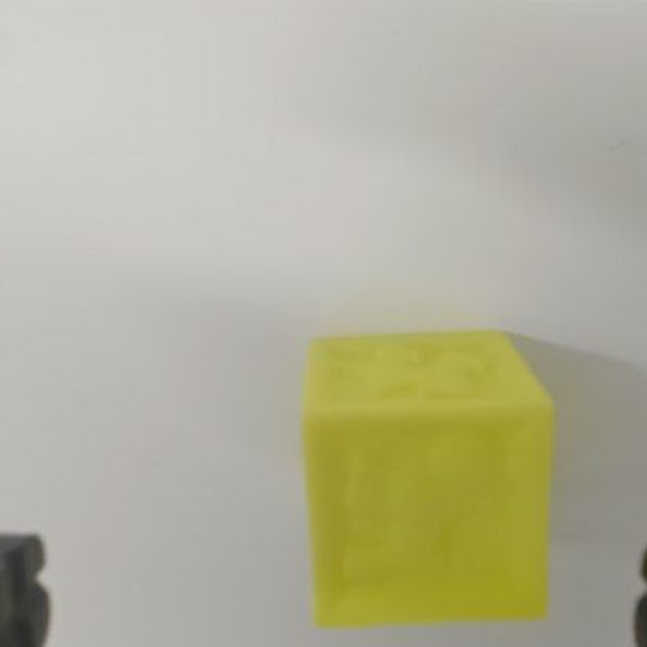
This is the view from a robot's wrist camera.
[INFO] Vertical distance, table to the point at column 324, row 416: 1.8 inches.
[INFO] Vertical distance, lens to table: 8.0 inches.
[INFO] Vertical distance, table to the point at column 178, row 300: 0.0 inches.
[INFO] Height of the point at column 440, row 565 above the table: 1.8 inches.
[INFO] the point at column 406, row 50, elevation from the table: 0.0 inches.
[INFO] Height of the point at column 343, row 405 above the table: 1.7 inches.
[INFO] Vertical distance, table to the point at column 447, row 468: 1.8 inches.
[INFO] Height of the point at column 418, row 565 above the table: 1.8 inches.
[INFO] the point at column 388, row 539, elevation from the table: 1.8 inches.
